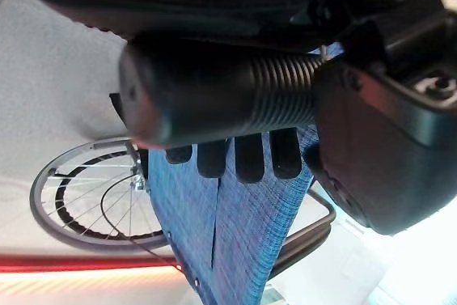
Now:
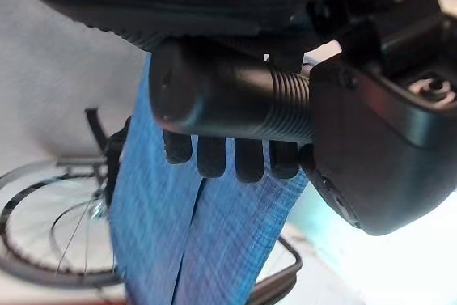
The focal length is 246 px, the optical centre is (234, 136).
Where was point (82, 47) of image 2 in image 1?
hidden
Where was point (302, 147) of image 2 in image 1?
on the gripper
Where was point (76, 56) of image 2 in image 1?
hidden
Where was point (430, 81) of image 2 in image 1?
on the gripper
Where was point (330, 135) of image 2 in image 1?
on the gripper
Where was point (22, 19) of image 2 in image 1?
hidden
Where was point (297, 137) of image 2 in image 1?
on the gripper
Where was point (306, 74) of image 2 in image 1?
on the gripper
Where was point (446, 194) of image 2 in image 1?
on the gripper
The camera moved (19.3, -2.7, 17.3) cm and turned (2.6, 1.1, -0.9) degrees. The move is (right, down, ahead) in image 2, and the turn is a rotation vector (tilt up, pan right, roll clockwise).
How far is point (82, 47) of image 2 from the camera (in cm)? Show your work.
Match in image 1: hidden, so can't triangulate
Depth by eye ≈ 72.4 cm
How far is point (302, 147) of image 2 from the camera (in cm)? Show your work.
Match in image 1: it moves with the camera, so can't triangulate
Depth by eye ≈ 10.9 cm
